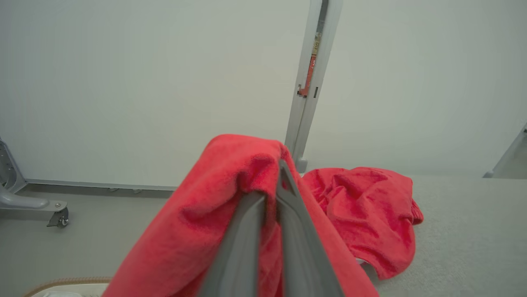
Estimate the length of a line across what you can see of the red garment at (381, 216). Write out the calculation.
Actual size ≈ 15.2 cm
Edge pixels: (350, 170), (411, 261)
Size in the image = √((411 - 350)² + (261 - 170)²) = 110 px
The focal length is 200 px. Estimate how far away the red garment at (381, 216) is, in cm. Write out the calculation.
Distance = focal length × actual size / size in the image = 200 × 15.2 / 110 = 27.6 cm
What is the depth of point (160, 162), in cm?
72.4
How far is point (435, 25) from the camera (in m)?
0.567
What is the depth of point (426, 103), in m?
0.699
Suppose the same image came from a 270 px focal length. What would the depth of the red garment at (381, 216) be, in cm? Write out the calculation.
Distance = focal length × actual size / size in the image = 270 × 15.2 / 110 = 37.3 cm
